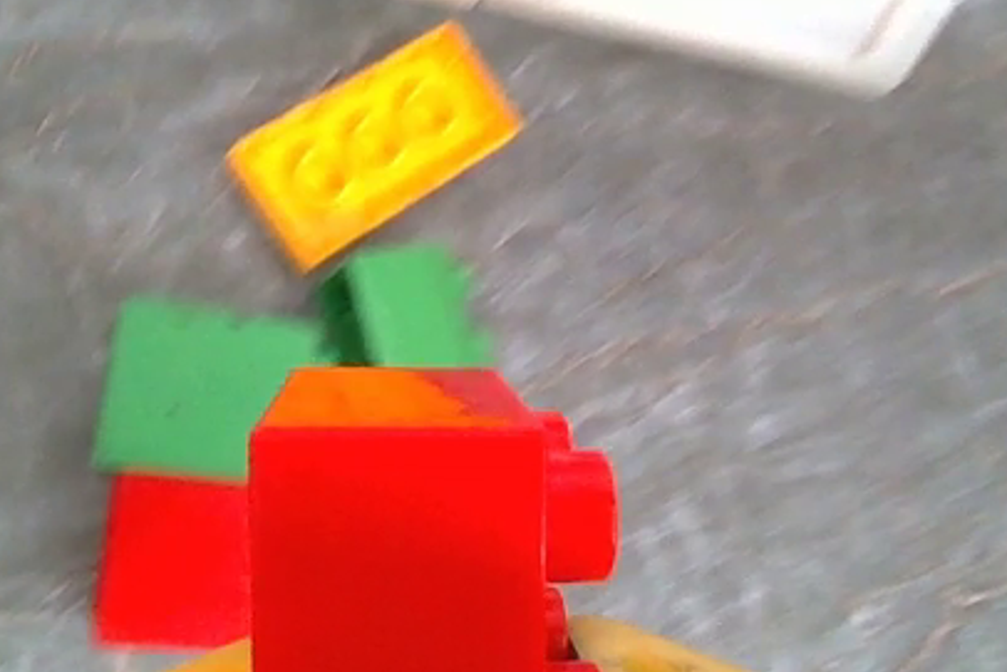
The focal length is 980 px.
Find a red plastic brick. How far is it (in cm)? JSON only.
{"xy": [177, 559], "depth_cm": 17.9}
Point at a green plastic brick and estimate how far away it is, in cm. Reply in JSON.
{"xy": [199, 373], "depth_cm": 18.6}
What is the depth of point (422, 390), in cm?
7.5
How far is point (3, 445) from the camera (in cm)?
20.0
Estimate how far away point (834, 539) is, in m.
0.267
